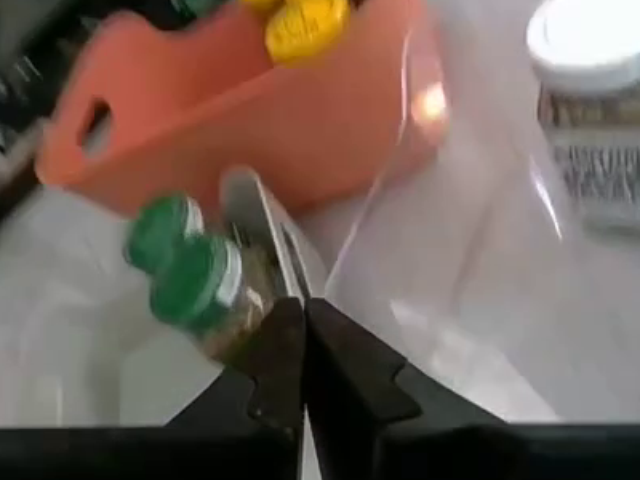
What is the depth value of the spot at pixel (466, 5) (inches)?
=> Depth: 15.0 in.
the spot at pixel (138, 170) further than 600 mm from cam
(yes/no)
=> no
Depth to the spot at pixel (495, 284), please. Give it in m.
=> 0.271 m, roughly.
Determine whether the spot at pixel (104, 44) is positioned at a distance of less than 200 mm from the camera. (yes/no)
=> no
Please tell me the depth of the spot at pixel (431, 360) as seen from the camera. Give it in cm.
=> Somewhere near 26.8 cm.
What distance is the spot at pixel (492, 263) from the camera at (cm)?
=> 27.7 cm or so.
